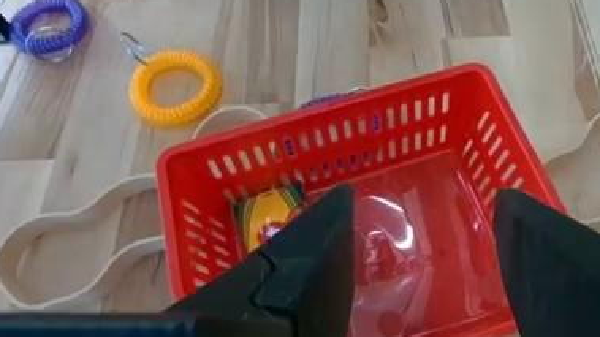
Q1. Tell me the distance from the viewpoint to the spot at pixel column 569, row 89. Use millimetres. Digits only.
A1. 274

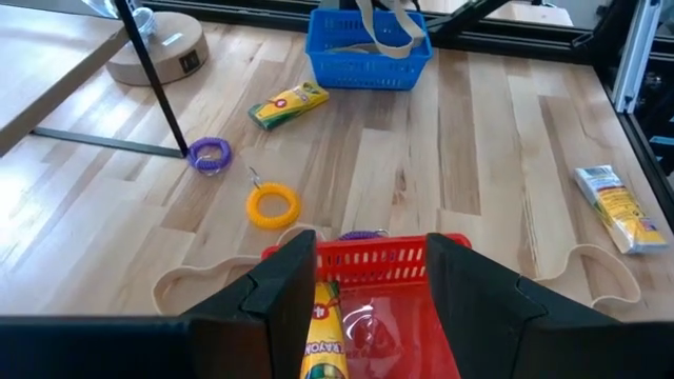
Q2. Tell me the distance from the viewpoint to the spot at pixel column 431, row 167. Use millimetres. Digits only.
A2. 372

